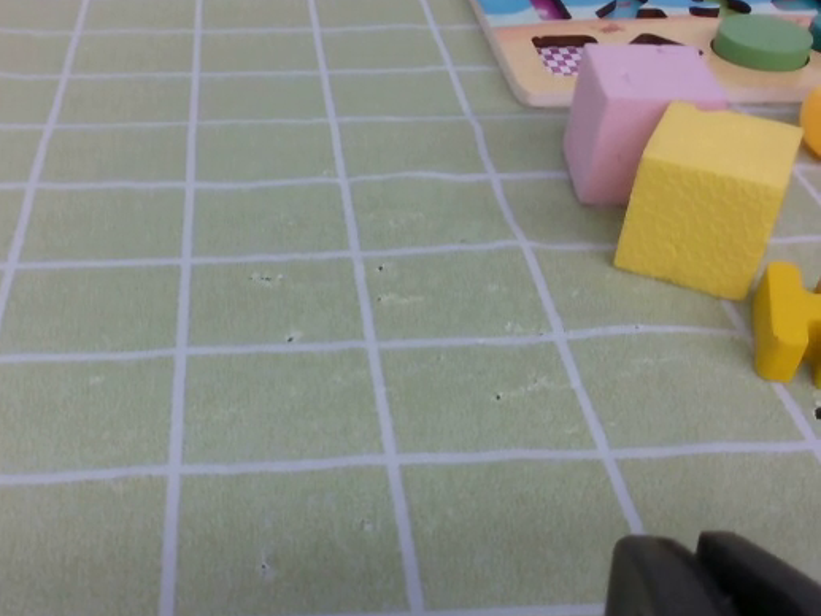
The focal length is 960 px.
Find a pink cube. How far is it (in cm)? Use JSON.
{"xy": [628, 81], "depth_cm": 27.3}
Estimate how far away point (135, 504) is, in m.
0.200
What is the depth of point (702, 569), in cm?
10.3
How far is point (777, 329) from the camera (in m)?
0.227
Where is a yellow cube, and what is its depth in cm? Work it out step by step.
Pixel: (716, 167)
Edge pixels: (682, 284), (731, 112)
Apparent size = √((731 - 682)² + (284 - 112)²) = 179 px
Actual size ≈ 4.7 cm
Distance from the camera = focal length · actual size / apparent size = 960 · 4.7 / 179 = 25.2 cm
